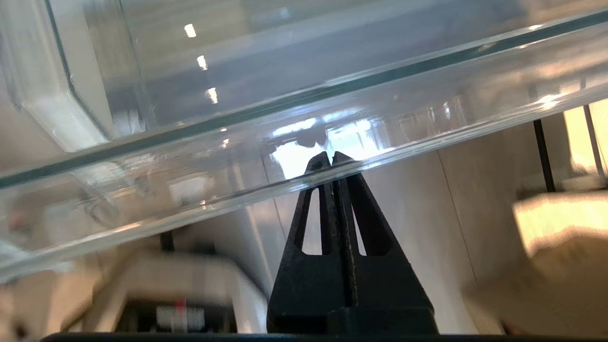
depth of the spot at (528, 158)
It's 116.4 centimeters away.
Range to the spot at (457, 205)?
I'd estimate 113.3 centimeters.
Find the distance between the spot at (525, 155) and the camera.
About 116.5 centimeters from the camera.
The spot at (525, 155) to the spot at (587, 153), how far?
Just about 26.1 centimeters.
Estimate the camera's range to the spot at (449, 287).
Somewhere near 111.4 centimeters.
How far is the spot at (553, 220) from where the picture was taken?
115.3 centimeters, roughly.
